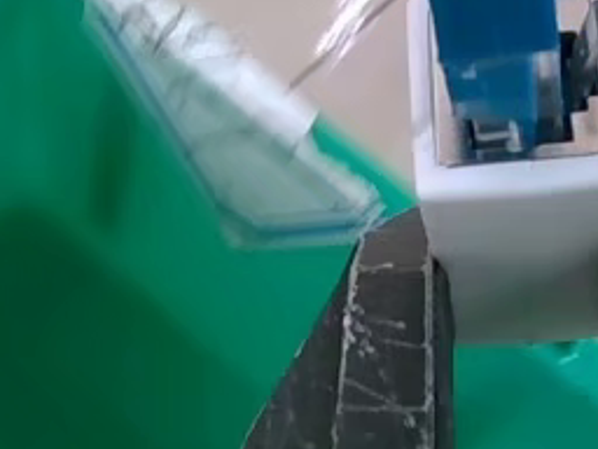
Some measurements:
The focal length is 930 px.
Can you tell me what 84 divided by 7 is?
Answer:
84 divided by 7 is 12.
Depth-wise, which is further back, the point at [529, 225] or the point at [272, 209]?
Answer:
I think the point at [272, 209].
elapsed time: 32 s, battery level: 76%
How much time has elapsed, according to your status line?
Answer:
The elapsed time is 32 s.
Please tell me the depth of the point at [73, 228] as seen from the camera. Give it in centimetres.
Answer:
About 21 cm.
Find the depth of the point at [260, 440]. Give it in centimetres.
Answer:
Estimated at 7 cm.
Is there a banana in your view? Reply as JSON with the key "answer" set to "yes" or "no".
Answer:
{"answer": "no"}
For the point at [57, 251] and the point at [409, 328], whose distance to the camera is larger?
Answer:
That would be the point at [57, 251].
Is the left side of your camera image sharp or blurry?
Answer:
The left side of the image is blurry.
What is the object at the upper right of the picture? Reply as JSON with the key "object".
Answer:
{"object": "white box-like container with a blue part inside"}
